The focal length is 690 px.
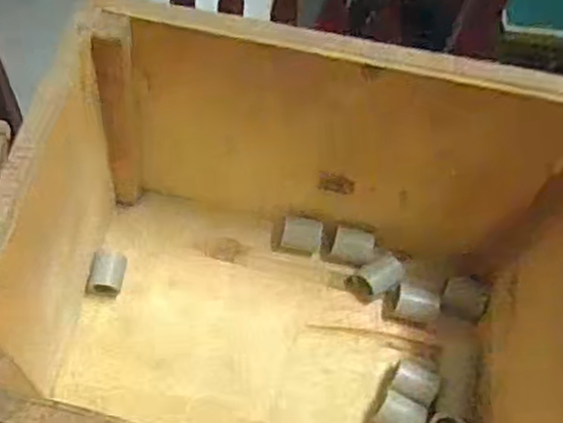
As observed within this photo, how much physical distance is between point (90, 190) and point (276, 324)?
21.7cm

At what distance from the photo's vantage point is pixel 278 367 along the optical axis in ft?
2.118

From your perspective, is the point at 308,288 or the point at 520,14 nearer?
the point at 308,288

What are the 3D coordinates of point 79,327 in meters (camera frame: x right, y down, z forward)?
(-0.193, 0.110, 0.629)

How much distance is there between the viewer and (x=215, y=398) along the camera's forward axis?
618mm

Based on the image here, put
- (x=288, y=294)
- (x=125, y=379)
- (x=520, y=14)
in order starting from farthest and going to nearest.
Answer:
(x=520, y=14) > (x=288, y=294) > (x=125, y=379)

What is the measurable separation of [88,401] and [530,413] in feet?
1.168

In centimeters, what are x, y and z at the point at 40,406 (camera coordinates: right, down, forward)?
(-13.0, 10.5, 35.0)

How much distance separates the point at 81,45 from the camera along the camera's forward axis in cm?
47.8

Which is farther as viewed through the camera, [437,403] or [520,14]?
[520,14]

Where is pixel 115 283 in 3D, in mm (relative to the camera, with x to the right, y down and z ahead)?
(-159, 69, 641)

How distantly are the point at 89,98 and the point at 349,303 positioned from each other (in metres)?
0.319

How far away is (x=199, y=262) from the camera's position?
0.678 m

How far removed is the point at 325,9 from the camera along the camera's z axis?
2.300 ft

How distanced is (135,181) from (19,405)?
1.202ft

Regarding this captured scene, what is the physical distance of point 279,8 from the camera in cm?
70.7

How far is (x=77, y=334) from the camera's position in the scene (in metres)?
0.626

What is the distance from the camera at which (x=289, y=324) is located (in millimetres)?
667

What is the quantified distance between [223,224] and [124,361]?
172mm

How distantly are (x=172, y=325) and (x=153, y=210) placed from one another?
0.124 m

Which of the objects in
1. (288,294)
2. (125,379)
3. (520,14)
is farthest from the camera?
(520,14)

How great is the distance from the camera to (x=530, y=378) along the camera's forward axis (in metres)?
0.554
